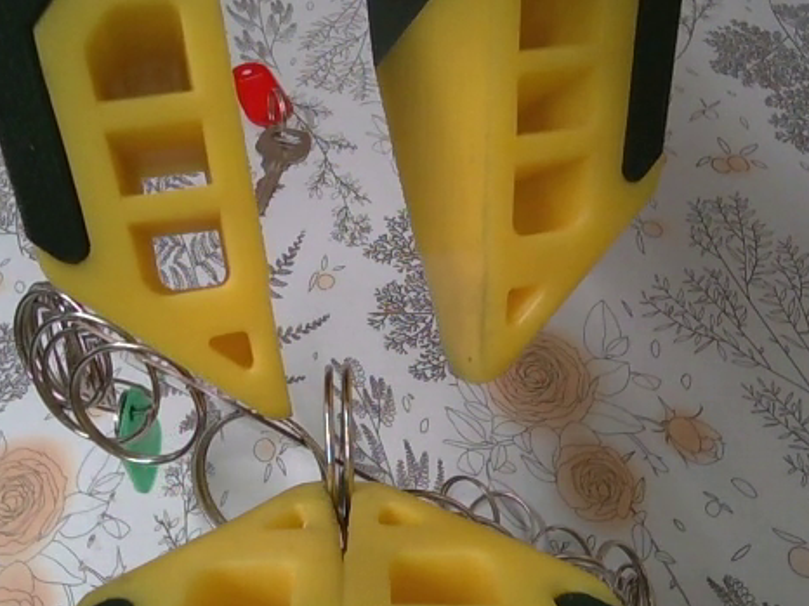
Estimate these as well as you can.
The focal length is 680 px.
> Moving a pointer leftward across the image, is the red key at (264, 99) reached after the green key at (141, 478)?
No
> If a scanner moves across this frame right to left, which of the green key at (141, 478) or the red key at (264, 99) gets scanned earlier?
The red key
